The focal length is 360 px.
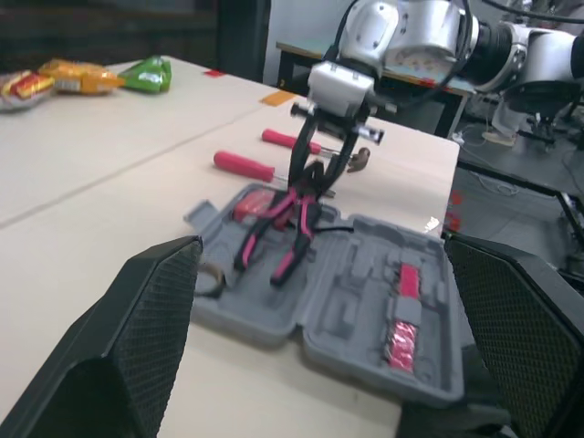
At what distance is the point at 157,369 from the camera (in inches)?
2.77

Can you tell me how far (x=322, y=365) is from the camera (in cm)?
26.6

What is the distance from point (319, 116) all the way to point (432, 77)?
128 mm

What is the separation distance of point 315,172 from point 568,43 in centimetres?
28.3

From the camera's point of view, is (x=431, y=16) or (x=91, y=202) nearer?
(x=431, y=16)

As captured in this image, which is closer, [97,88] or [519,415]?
[519,415]

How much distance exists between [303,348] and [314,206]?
142mm

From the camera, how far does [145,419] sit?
0.213 feet

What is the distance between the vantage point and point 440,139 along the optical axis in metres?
0.74

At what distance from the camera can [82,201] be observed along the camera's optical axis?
0.38 meters

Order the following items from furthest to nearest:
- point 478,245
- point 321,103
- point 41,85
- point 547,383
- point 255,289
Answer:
point 41,85
point 321,103
point 255,289
point 478,245
point 547,383

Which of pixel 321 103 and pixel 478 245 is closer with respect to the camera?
pixel 478 245

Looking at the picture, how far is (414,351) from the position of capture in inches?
10.74

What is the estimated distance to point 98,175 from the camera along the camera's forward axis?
0.43m

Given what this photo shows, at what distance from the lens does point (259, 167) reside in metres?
0.48

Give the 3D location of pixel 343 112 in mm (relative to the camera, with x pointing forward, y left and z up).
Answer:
(358, -49, 108)

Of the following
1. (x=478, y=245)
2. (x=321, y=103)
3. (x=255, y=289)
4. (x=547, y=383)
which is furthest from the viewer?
(x=321, y=103)

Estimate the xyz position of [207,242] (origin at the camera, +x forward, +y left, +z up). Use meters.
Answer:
(0.339, 0.082, -0.020)

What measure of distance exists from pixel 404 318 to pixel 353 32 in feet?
0.89

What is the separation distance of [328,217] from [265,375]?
208 mm

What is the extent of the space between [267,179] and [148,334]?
422mm

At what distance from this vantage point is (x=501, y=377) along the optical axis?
76 mm

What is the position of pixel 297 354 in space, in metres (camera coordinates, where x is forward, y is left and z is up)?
(0.270, -0.002, -0.101)
